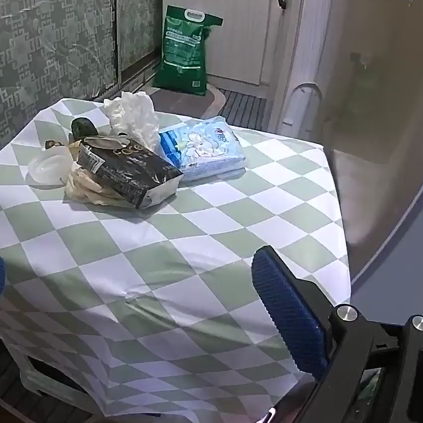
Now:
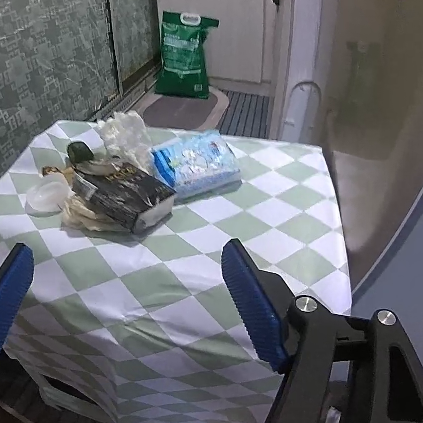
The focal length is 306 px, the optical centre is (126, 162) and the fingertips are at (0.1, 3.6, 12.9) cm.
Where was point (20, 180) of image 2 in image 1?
[22, 151]
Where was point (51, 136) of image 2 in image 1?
[56, 112]
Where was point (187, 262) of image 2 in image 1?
[192, 241]
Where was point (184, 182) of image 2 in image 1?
[189, 164]
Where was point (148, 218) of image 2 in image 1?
[154, 196]
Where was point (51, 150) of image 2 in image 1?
[55, 125]
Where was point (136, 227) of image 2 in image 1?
[143, 204]
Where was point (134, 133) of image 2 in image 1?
[142, 113]
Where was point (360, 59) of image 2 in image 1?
[361, 71]
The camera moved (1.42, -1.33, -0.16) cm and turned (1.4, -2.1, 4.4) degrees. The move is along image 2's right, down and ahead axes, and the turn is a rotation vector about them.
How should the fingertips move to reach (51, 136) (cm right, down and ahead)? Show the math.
Same point in image 1: (56, 112)
Lens distortion: too large to triangulate
Estimated depth: about 33.9 cm
Right of the camera: about -8.5 cm
Down from the camera: about -2.9 cm
Offset = (right, down, depth) - fingertips = (-8.5, -2.9, 33.9) - (0.1, 3.6, 12.9) = (-8.6, -6.5, 21.0) cm
Between the fingers? no
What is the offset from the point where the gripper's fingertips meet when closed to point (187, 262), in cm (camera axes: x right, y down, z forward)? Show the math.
Same point in image 1: (192, 241)
Lens distortion: small
With the camera's turn undone = (192, 241) rotated by (-1.4, 2.1, -4.4) degrees = (211, 244)
Shift in x = 211 - 187 = 24 px
Pixels from centre = 211 - 126 = 85 px
Depth = (focal length * move right - pixels from centre * move ahead) / shift = (306 * 1.42 - 85 * (-0.16)) / 24 = (434.52 - (-13.6)) / 24 = 448.12 / 24 = 18.7 cm
Right of the camera: about 3.9 cm
Down from the camera: about 6.4 cm
Offset = (right, down, depth) - fingertips = (3.9, 6.4, 18.7) - (0.1, 3.6, 12.9) = (3.8, 2.8, 5.8) cm
Between the fingers? no
